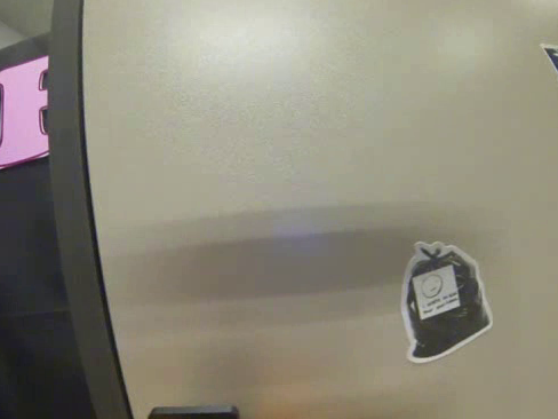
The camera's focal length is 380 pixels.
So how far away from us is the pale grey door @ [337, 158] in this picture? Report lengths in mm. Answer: The pale grey door @ [337, 158] sits about 148 millimeters away.
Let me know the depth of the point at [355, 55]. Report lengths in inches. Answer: Around 6.1 inches.
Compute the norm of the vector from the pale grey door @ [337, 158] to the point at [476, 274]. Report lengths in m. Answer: 0.086 meters or so.
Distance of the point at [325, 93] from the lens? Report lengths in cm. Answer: The depth is 15.1 centimeters.
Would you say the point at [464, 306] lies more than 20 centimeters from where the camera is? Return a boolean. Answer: False
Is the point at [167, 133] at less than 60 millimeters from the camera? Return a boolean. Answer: False
